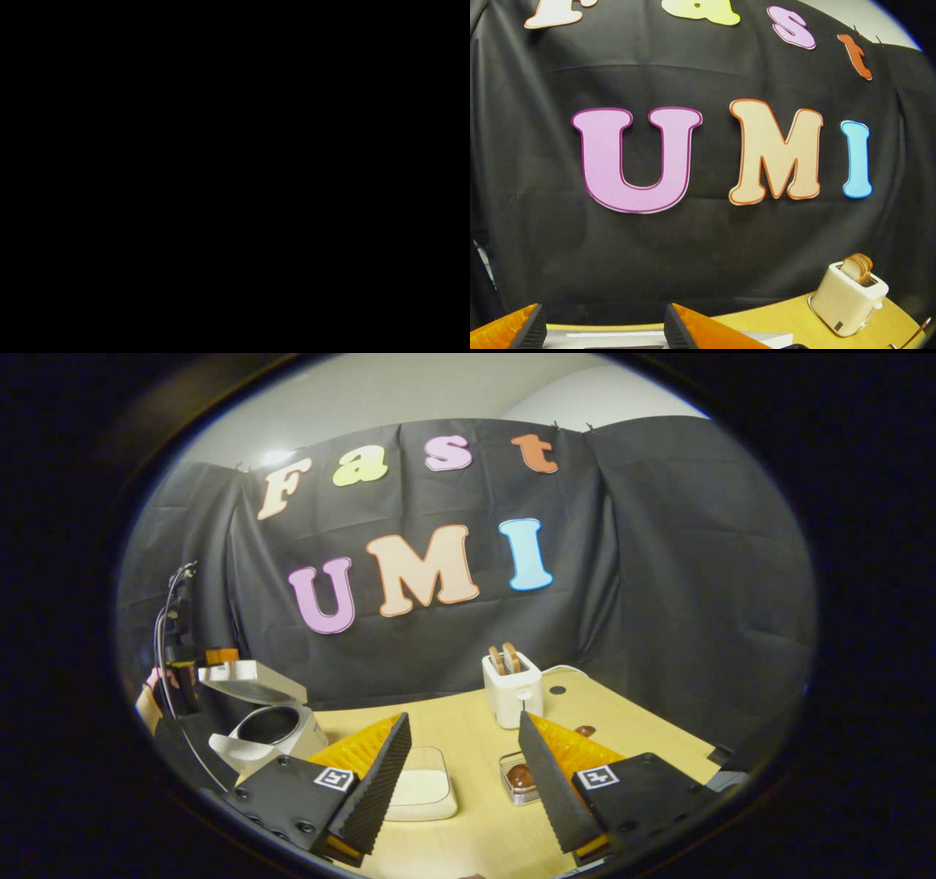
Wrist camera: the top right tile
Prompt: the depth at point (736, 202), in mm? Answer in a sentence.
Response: The distance between the lens and point (736, 202) is 619 millimetres.

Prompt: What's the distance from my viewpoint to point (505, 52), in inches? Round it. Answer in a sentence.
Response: Seen from the camera, point (505, 52) lies at a depth of 15 inches.

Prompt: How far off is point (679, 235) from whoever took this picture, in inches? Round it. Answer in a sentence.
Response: The distance from the camera to point (679, 235) is 23 inches.

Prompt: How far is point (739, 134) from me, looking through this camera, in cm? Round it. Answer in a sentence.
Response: The camera sees point (739, 134) at a depth of 60 centimetres.

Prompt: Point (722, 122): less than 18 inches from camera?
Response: No

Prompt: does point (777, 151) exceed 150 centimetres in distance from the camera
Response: No

